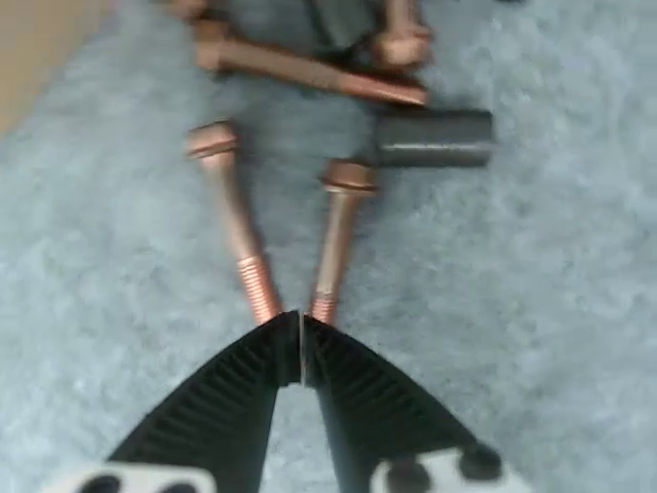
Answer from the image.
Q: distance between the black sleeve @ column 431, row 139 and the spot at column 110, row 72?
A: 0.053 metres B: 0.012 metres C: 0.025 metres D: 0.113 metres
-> D
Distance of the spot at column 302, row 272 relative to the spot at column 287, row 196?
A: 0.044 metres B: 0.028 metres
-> B
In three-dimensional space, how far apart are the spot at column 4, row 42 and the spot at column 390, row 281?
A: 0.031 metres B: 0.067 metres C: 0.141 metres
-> C
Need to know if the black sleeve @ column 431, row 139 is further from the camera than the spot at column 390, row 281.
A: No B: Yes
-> A
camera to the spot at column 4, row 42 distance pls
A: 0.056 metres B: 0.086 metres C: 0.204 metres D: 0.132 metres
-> D
